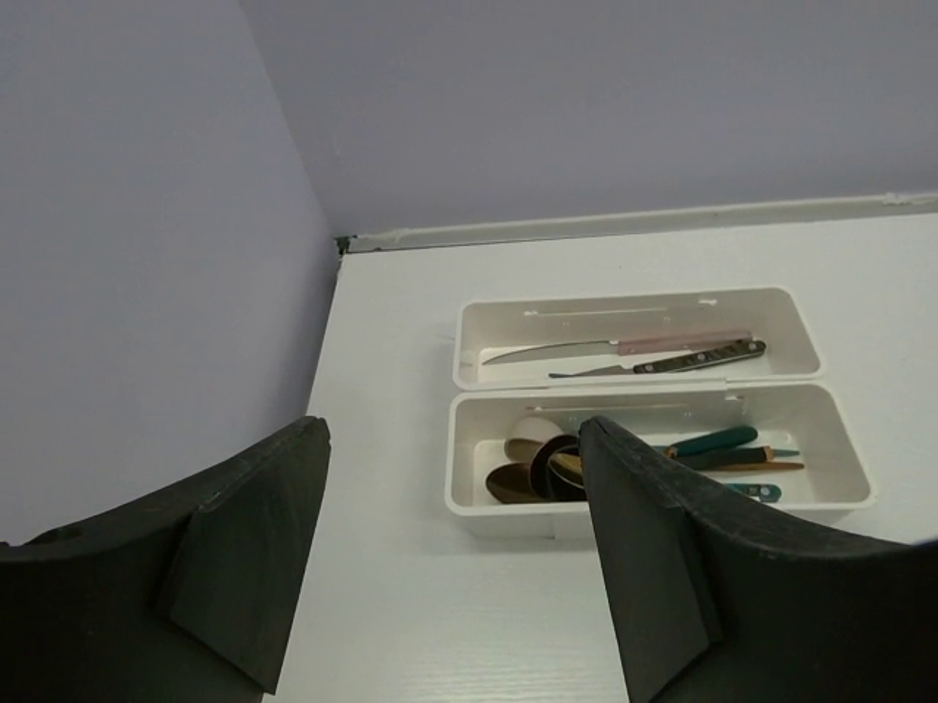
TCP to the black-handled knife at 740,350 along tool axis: 23.2 centimetres
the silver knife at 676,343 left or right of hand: right
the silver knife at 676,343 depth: 50.1 centimetres
